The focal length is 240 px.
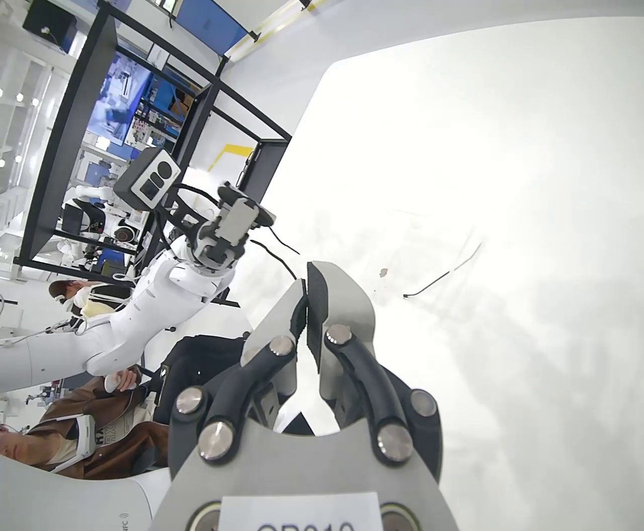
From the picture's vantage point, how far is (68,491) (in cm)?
28.6

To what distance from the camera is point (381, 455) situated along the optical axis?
5.4 cm

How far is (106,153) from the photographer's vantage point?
12.521 ft

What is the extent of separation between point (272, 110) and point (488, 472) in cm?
320.6

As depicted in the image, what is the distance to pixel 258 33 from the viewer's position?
3.834 m

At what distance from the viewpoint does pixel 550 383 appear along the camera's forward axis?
0.600 ft

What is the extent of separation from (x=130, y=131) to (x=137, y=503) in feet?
17.079

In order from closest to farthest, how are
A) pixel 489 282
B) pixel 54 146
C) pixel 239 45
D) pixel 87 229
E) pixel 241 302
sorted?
pixel 489 282 → pixel 241 302 → pixel 54 146 → pixel 87 229 → pixel 239 45

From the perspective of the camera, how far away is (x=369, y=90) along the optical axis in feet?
1.493

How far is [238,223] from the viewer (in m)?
0.222

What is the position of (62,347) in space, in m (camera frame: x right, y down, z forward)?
(-0.455, 0.142, 0.412)

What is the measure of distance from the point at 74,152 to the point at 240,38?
16.200 ft

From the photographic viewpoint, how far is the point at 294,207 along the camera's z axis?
51.4cm

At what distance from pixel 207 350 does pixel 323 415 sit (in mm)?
768

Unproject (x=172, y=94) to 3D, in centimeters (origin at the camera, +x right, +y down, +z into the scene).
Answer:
(-243.2, -297.6, 391.0)

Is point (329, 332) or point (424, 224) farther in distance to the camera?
point (424, 224)
